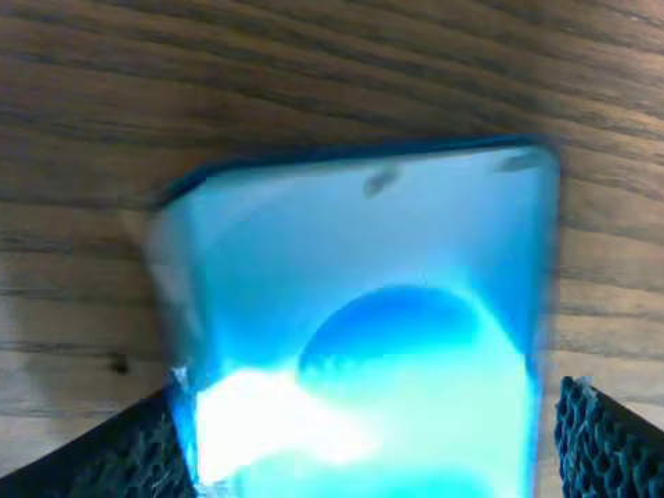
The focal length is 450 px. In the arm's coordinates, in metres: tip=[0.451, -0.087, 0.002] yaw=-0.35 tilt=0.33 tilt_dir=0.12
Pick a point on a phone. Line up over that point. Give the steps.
Phone: at (354, 305)
Spot straight below the gripper: (378, 399)
Offset right in the picture ≈ -0.005 m
Offset up in the picture ≈ 0.022 m
Picture right, in the arm's axes = (cos(yaw), sin(yaw)) = (cos(-0.35), sin(-0.35)) = (0.939, -0.343)
Picture up, in the arm's axes = (-sin(yaw), cos(yaw)) = (0.343, 0.939)
Move = offset right × picture right + offset up × picture up = -0.005 × (0.939, -0.343) + 0.022 × (0.343, 0.939) = (0.003, 0.022) m
Target = tip + move = (0.451, -0.087) + (0.003, 0.022) = (0.454, -0.065) m
Length of the move = √(0.003² + 0.022²) = 0.022 m
Lined up already (within 0.02 m)? 0.022 ≥ 0.02, so no
